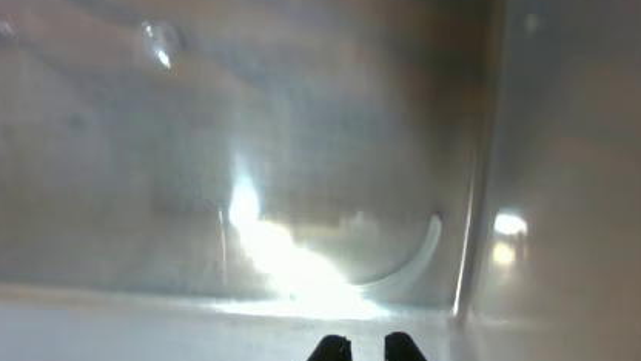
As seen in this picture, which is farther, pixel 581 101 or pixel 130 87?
pixel 130 87

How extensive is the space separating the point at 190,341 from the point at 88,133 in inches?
2.92

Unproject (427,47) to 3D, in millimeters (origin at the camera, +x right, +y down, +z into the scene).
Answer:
(27, -34, 125)

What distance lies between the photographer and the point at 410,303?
151 millimetres

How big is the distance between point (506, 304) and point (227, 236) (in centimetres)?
8.6

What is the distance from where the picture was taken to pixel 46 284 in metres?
0.17

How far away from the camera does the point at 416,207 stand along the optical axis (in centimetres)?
14.0

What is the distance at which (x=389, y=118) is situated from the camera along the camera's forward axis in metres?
0.13

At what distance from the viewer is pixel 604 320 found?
5.57 inches

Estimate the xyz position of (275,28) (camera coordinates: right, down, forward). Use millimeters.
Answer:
(-11, -39, 131)

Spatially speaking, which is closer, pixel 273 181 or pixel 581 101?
pixel 581 101

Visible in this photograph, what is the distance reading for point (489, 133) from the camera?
130mm

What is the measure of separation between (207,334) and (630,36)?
0.15m

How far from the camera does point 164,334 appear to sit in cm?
17.1

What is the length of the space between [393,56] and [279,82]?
0.03 metres

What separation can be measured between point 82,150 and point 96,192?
13mm

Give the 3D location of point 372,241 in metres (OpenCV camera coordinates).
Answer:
(0.015, 0.018, 0.146)

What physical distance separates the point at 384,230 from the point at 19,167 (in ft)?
0.37

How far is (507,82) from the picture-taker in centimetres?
12.5

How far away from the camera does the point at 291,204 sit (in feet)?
0.48

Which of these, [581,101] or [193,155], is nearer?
[581,101]
